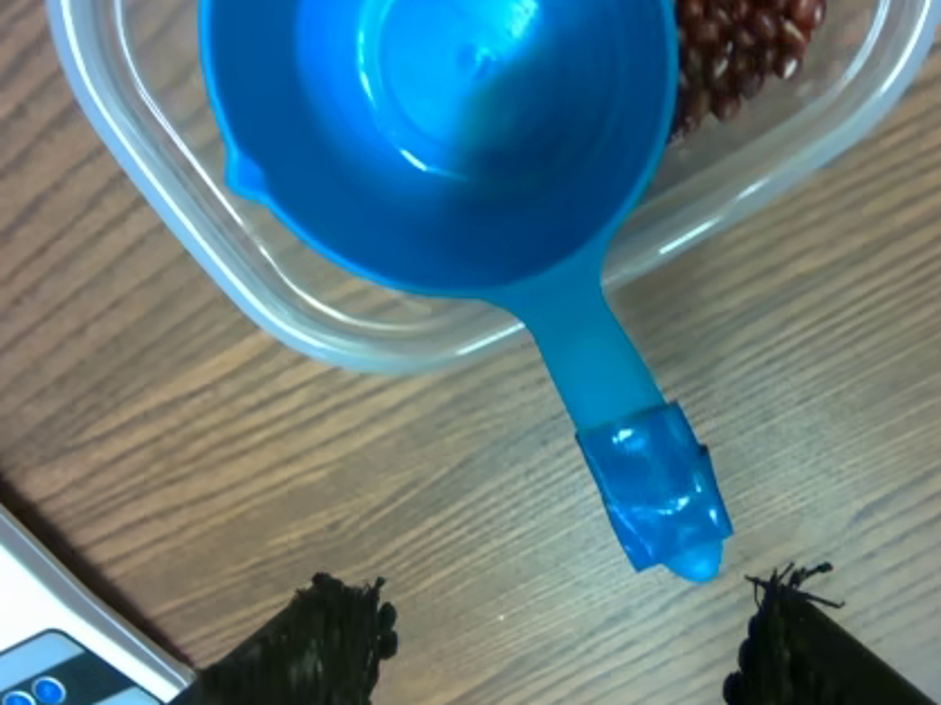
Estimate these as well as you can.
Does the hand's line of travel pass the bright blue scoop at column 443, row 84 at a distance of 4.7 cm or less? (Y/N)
N
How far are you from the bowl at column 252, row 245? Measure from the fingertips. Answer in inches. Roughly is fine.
From the fingertips, the distance to the bowl at column 252, row 245 comes to 4 in.
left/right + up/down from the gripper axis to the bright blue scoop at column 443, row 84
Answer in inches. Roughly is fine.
The sideways and vertical offset from the gripper's axis to the bright blue scoop at column 443, row 84 is 1 in to the left and 2 in up.
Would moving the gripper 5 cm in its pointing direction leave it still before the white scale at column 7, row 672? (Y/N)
Y
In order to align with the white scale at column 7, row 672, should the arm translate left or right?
In the photo, the white scale at column 7, row 672 is found to the left of the gripper.
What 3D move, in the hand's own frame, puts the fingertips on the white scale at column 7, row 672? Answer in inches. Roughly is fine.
Measured from the fingertips in the gripper frame, the white scale at column 7, row 672 lies 8 in to the left, 6 in down and 5 in forward.
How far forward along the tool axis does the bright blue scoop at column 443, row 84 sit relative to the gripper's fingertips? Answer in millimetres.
Projected onto the approach axis, the distance from the fingertips to the bright blue scoop at column 443, row 84 comes to 112 mm.
